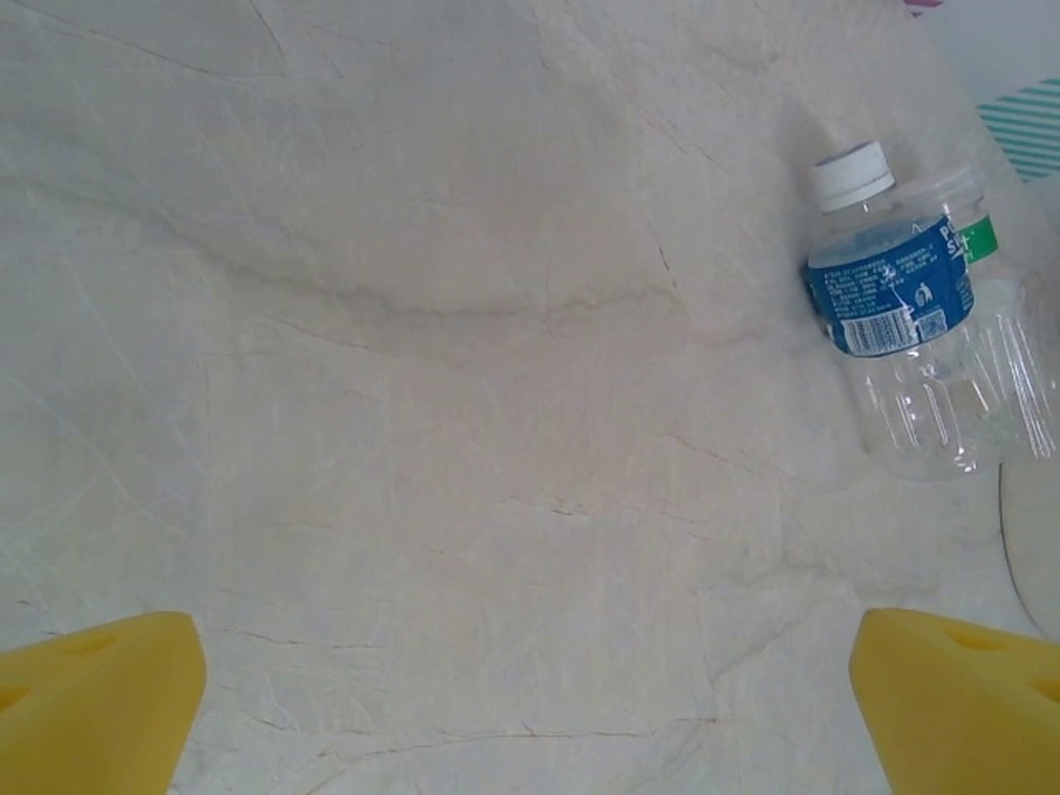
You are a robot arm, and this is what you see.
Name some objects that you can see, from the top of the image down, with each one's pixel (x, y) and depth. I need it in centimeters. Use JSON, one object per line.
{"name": "clear plastic bottle", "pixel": [890, 287], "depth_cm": 28.2}
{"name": "clear plastic bottle", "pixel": [1004, 343], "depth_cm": 34.3}

